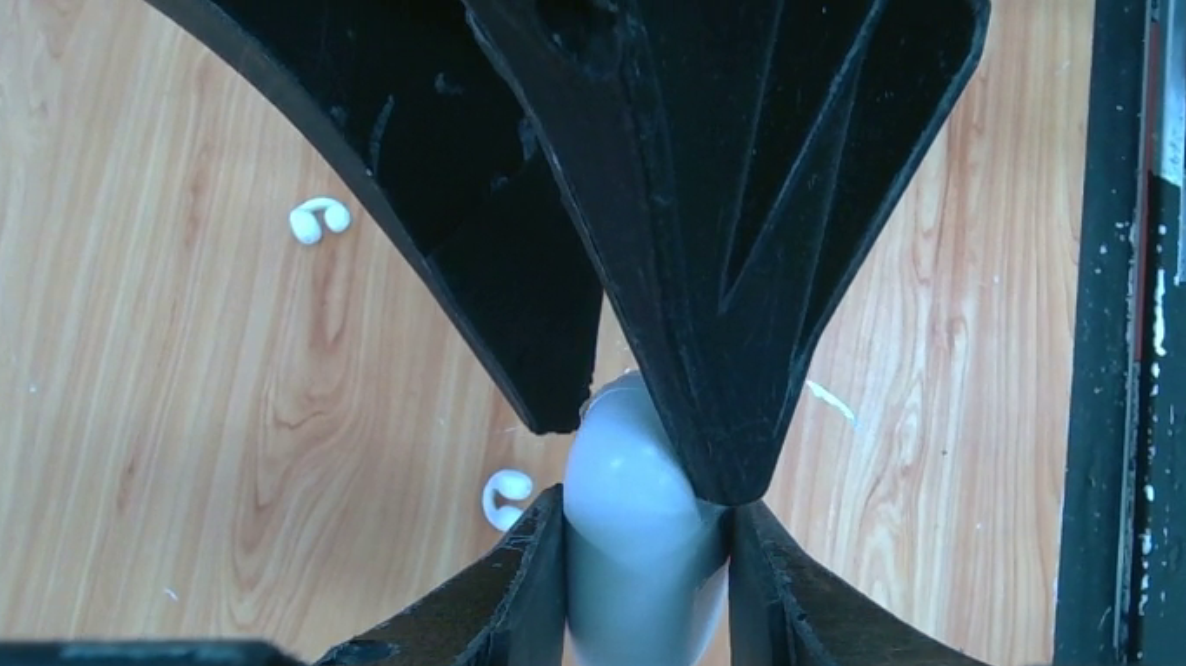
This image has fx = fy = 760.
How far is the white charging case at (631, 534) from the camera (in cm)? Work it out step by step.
Physical size ≈ 2.6 cm
Endpoints: (567, 537), (721, 530)
Apparent size = sqrt((721 - 567)^2 + (537 - 530)^2) = 154 px
Depth = focal length * physical size / apparent size = 760 * 2.6 / 154 = 12.8 cm
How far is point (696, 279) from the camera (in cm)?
8.7
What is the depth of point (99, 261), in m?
0.376
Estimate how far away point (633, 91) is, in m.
0.069
